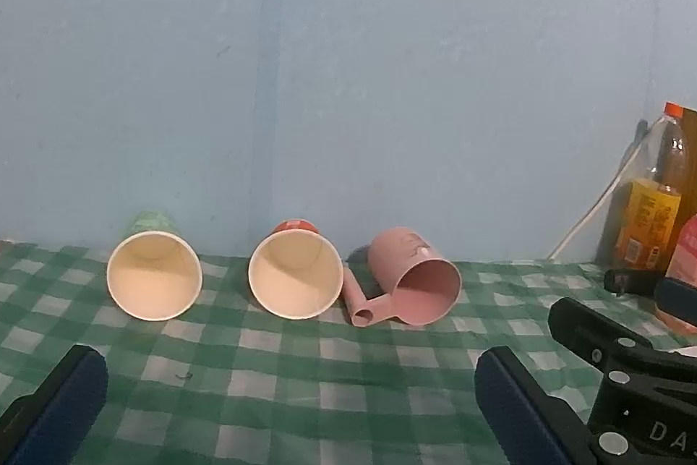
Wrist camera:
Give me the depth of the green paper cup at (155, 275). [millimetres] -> 422mm
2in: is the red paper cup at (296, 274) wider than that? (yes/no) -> yes
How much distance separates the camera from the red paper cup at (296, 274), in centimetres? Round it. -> 44cm
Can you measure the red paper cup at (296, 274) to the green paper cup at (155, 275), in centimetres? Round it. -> 14cm
